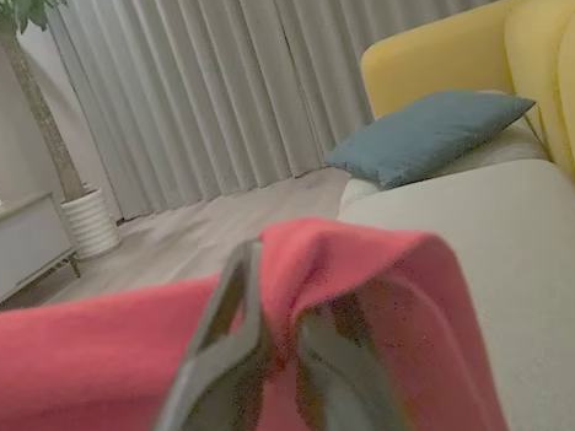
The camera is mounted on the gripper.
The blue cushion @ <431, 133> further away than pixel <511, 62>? No.
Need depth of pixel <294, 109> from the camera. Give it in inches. 147.4
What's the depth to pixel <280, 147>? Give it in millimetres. 3848
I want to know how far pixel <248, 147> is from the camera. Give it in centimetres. 389.1
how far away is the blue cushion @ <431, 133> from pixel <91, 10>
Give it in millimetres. 3023
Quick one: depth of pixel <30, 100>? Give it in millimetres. 3371
